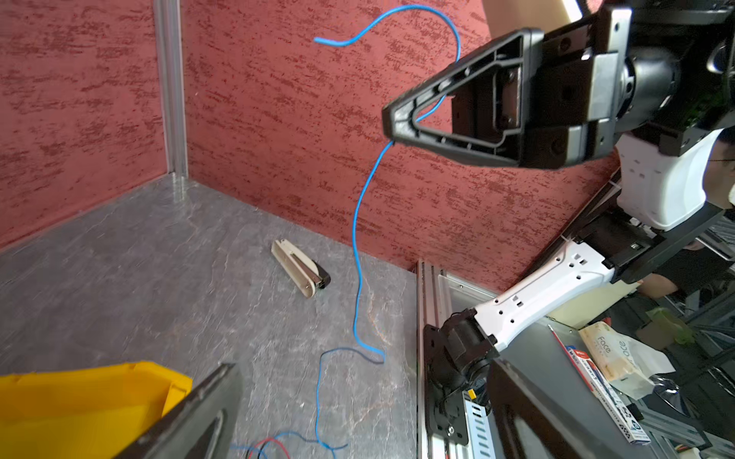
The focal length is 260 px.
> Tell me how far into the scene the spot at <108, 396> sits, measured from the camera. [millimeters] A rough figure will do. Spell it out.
Two hundred ninety-nine millimetres.
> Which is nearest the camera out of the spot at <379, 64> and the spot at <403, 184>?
The spot at <379, 64>.
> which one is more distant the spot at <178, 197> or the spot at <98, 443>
The spot at <178, 197>.
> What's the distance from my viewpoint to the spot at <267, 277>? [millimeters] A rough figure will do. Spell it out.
Five hundred forty millimetres.
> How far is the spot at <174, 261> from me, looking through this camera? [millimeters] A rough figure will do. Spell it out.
Four hundred ninety-three millimetres.
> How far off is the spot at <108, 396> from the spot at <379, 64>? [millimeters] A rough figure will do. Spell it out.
Six hundred forty-six millimetres.
